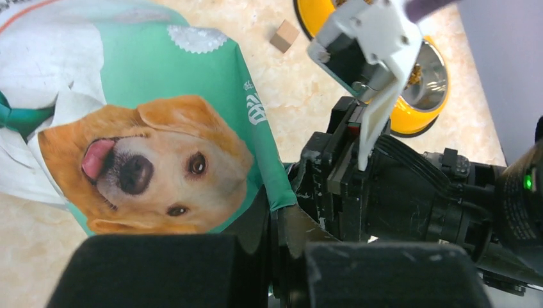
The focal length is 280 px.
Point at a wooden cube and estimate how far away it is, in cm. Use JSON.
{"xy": [285, 35], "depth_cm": 41.9}
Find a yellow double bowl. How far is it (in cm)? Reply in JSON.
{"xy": [421, 102], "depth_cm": 52.4}
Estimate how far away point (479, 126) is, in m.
0.60
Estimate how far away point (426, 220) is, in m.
0.15
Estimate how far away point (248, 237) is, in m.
0.08
